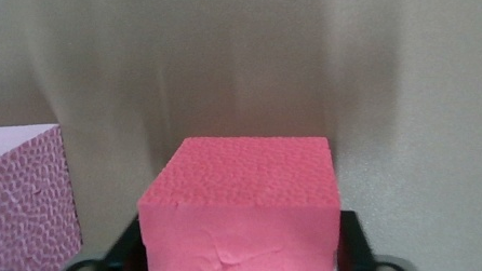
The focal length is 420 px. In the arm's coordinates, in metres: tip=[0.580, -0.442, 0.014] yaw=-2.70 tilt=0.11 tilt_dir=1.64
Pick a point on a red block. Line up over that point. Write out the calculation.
Red block: pixel (240, 238)
Spot straight below the gripper: (247, 243)
Offset right in the image ≈ 0.003 m
Offset up in the image ≈ 0.026 m
Image right, in the arm's axes = (cos(yaw), sin(yaw)) = (cos(-2.70), sin(-2.70)) = (-0.904, -0.427)
Image up, in the arm's axes = (-sin(yaw), cos(yaw)) = (0.427, -0.904)
Move = offset right × image right + offset up × image up = 0.003 × (-0.904, -0.427) + 0.026 × (0.427, -0.904) = (0.008, -0.025) m
Goal = tip + move = (0.580, -0.442) + (0.008, -0.025) = (0.588, -0.467) m
Length of the move = √(0.008² + (-0.025)²) = 0.026 m
Already lined up (within 0.02 m)? 0.026 ≥ 0.02, so no
